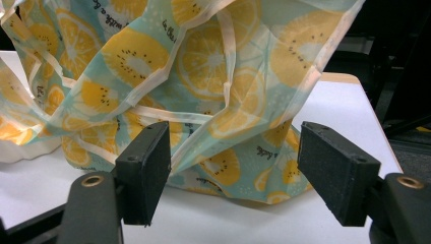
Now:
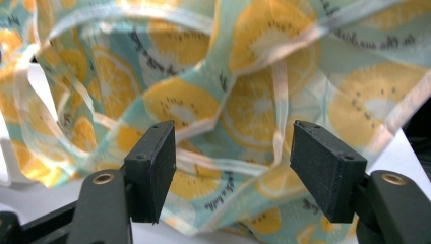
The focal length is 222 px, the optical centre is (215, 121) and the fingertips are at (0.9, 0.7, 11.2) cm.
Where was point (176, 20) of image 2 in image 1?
out of view
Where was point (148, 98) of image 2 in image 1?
[106, 52]
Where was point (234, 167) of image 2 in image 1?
[193, 119]
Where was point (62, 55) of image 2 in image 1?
[32, 30]
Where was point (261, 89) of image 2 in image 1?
[214, 46]
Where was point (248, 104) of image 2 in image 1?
[202, 59]
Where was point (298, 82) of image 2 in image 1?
[244, 36]
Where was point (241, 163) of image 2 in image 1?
[199, 115]
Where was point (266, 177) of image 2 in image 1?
[218, 122]
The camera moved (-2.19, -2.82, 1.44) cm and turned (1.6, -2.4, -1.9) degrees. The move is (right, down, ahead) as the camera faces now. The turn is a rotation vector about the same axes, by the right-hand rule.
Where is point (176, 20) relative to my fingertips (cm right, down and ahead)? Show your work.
In image 1: out of view, so can't triangulate
Estimated depth ≈ 11.9 cm
Right of the camera = (x - centre x) * depth / focal length = (176 - 215) * 11.9 / 222 = -2.1 cm
Down from the camera = (y - centre y) * depth / focal length = (20 - 121) * 11.9 / 222 = -5.4 cm
Offset = (right, down, depth) - fingertips = (-2.1, -5.4, 11.9) - (0.9, 0.7, 11.2) = (-3.0, -6.1, 0.7) cm
Between the fingers? no
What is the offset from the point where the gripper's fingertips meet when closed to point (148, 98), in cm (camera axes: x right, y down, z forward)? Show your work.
In image 1: (106, 52)
Lens distortion: small
Corrected for the turn = (106, 52) rotated by (-1.6, 2.4, 1.9) degrees = (120, 57)
Parallax in y = 57 - 98 = -41 px
Pixels from centre = 57 - 121 = -64 px
Depth = (focal length * move down - pixels from centre * move ahead) / parallax = (222 * (-2.82) - (-64) * 1.44) / (-41) = (-626.04 - (-92.16)) / (-41) = -533.88 / (-41) = 13.0 cm
Right of the camera = (x - centre x) * depth / focal length = (148 - 215) * 13.0 / 222 = -3.9 cm
Down from the camera = (y - centre y) * depth / focal length = (98 - 121) * 13.0 / 222 = -1.3 cm
Offset = (right, down, depth) - fingertips = (-3.9, -1.3, 13.0) - (0.9, 0.7, 11.2) = (-4.8, -2.0, 1.8) cm
Between the fingers? no
